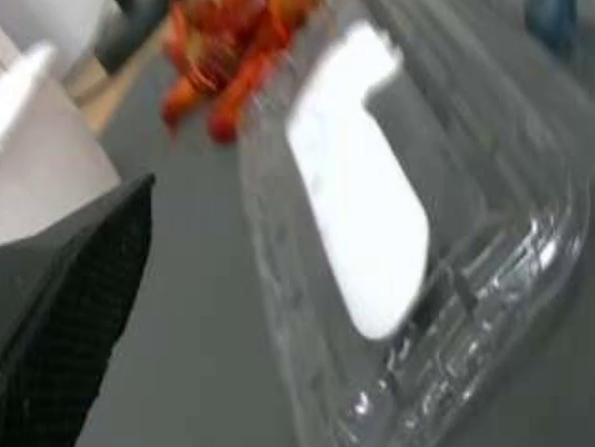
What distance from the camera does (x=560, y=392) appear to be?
0.150 m

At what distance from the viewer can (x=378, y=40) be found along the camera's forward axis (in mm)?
245

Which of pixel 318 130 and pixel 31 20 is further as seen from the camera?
pixel 31 20

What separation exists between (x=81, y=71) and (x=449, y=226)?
791mm

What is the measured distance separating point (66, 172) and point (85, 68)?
0.547 meters

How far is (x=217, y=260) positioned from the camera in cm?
30.8

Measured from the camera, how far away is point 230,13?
44.2 centimetres

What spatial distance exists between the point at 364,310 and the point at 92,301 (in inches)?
3.99

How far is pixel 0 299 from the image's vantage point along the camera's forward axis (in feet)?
0.279

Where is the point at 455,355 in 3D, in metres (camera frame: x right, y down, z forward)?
(0.047, 0.029, 0.178)

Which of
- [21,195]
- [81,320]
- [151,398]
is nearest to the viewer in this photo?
[81,320]

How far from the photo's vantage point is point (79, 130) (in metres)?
0.390

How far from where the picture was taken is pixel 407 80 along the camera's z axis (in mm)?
220

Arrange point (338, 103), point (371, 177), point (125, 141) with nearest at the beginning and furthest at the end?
1. point (371, 177)
2. point (338, 103)
3. point (125, 141)

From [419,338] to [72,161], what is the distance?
26.1 centimetres

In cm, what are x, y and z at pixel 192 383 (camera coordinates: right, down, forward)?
(-4.4, 5.1, 26.5)

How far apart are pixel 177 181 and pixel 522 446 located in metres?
0.288

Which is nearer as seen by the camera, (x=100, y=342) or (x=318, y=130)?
(x=100, y=342)

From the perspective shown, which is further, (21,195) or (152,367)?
(21,195)

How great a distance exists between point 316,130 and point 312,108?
15 mm

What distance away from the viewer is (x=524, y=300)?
16.8 cm

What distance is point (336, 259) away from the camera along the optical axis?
20.4 centimetres

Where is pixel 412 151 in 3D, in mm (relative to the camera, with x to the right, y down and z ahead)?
(39, -18, 200)
